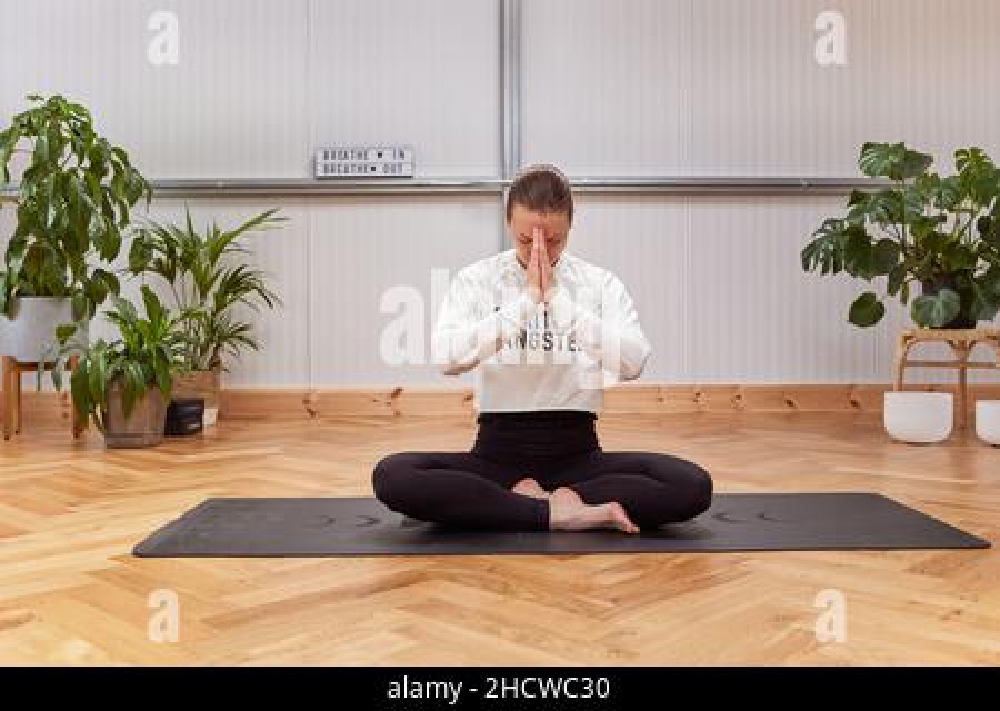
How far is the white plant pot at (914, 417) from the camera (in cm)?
308.4
